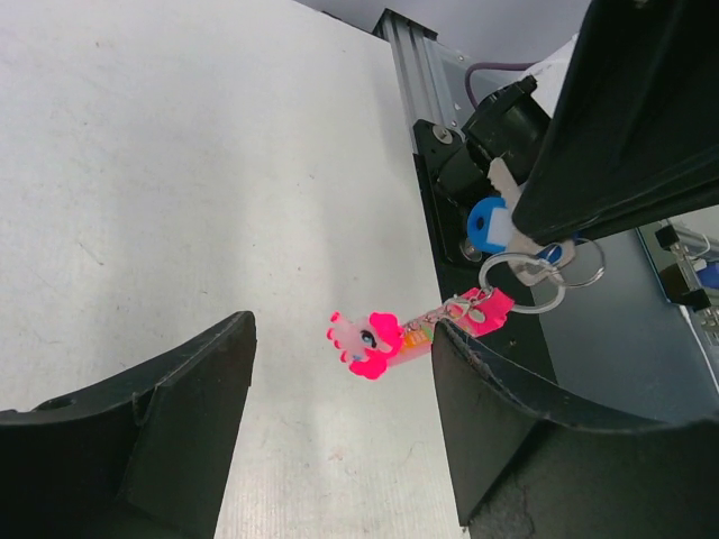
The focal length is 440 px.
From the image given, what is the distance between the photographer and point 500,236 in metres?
0.16

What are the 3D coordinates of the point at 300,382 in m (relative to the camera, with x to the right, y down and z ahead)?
(-0.041, 0.078, 0.320)

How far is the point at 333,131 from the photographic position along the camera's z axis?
1.502ft

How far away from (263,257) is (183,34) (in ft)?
0.80

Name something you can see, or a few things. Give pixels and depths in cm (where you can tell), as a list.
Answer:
- silvery keyring (527, 276)
- blue key (490, 221): 16.5 cm

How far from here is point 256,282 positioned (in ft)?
1.11

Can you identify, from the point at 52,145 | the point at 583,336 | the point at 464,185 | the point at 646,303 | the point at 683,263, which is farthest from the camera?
the point at 683,263

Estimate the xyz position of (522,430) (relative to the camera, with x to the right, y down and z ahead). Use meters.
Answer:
(0.025, 0.024, 0.066)

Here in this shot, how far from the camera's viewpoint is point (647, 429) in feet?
0.13

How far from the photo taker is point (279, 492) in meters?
0.28

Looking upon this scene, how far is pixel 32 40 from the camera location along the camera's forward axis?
33.7 centimetres

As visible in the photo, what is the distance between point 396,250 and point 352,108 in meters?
0.18

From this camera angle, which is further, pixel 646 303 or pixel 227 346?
pixel 646 303

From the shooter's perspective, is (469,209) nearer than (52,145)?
No

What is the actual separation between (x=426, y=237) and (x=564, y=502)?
40.5cm

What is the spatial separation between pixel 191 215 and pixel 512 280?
0.34m

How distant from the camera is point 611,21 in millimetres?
116

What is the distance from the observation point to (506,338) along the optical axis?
443 millimetres
